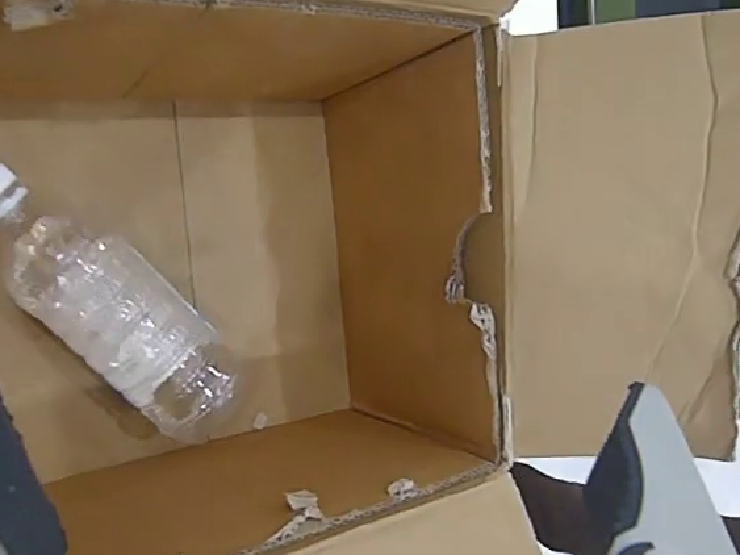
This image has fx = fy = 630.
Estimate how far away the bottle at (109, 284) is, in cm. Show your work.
Actual span ≈ 7.0 cm
Endpoints: (61, 340), (138, 252)
Span in the image = √((138 - 61)² + (340 - 252)²) = 117 px
Distance from the camera = focal length · actual span / span in the image = 630 · 7.0 / 117 = 37.7 cm
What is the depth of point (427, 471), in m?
0.348
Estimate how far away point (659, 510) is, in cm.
9.6
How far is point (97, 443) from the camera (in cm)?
39.2
